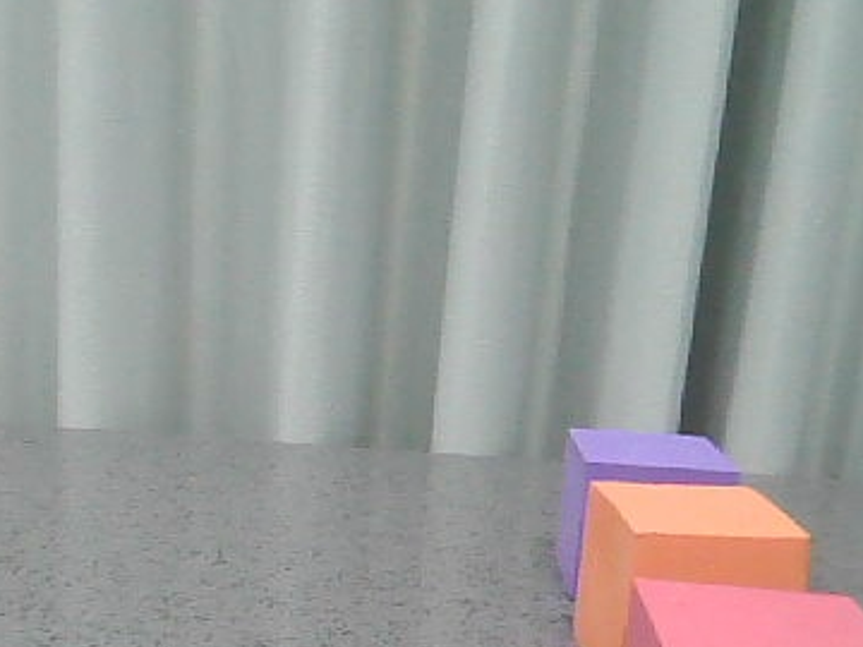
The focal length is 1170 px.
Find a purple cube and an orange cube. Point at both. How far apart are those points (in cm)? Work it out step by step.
Purple cube: at (600, 454), depth ≈ 48.5 cm
Orange cube: at (722, 535), depth ≈ 38.0 cm
Offset across the image ≈ 3.4 cm
Depth offset = 48.5 - 38.0 = 10.5 cm
Total distance = √(offset across the image² + depth offset²) = √(3.4² + 10.5²) = 11.0 cm
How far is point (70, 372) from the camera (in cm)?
71.2
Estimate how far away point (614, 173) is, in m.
0.682
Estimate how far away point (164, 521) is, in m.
0.558
